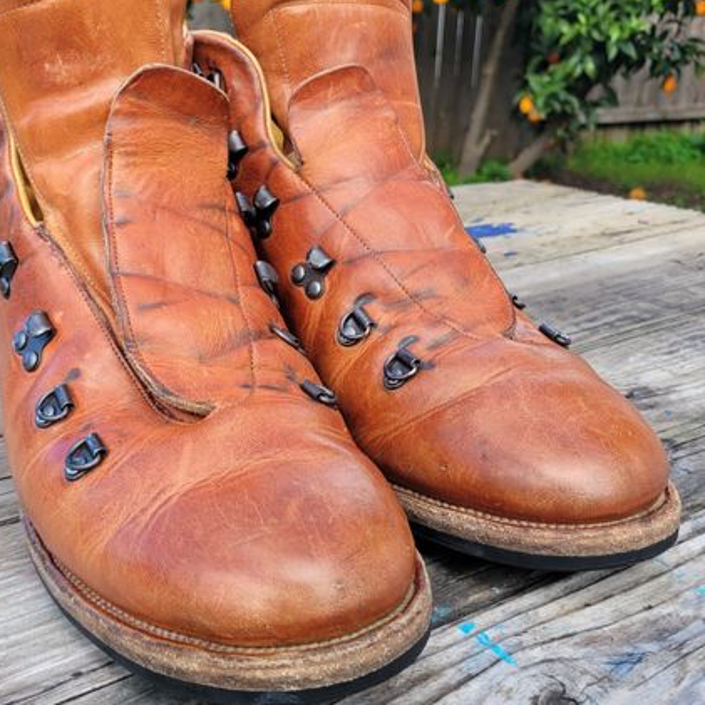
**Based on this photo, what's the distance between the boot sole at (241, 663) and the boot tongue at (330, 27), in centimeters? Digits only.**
31.2

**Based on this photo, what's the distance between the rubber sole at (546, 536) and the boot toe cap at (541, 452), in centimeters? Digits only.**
2.9

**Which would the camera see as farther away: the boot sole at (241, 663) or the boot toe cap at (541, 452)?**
boot toe cap

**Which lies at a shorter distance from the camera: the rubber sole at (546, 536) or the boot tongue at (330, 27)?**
rubber sole

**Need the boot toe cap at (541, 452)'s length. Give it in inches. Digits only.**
3.5

